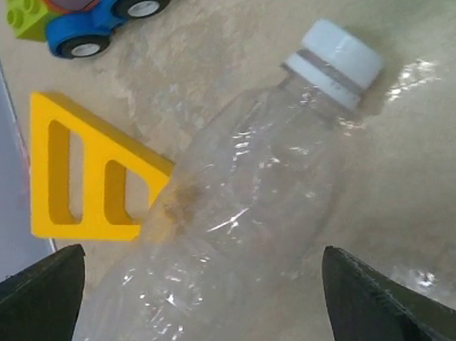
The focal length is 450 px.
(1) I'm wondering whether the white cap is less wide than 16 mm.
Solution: nope
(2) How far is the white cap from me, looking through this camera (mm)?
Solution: 151 mm
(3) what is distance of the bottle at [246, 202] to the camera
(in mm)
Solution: 180 mm
